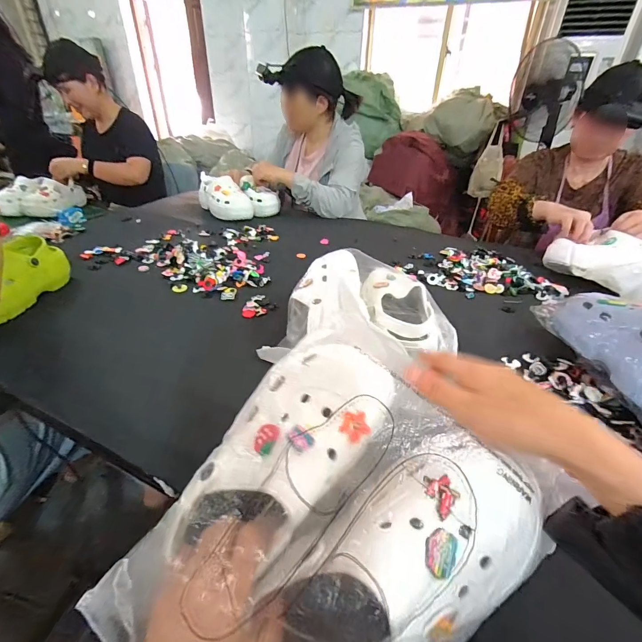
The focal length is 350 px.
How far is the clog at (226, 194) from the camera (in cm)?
117.4
